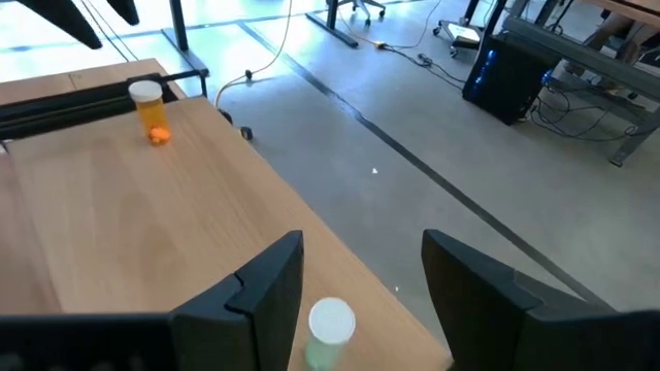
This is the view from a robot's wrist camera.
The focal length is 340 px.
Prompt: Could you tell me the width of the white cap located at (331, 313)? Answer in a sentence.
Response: The width of the white cap located at (331, 313) is 2.6 centimetres.

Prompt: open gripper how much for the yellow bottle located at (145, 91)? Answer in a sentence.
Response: The real-world width of the yellow bottle located at (145, 91) is close to 2.3 centimetres.

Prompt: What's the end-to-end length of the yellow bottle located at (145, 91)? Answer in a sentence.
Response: Physically, the yellow bottle located at (145, 91) is about 6.4 centimetres in length.

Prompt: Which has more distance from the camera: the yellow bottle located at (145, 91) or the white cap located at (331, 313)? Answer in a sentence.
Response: Between the white cap located at (331, 313) and the yellow bottle located at (145, 91), the object deeper in the scene is the yellow bottle.

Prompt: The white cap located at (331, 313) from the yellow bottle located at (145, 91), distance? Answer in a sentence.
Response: The white cap located at (331, 313) and the yellow bottle located at (145, 91) sit about 26.6 centimetres from each other.

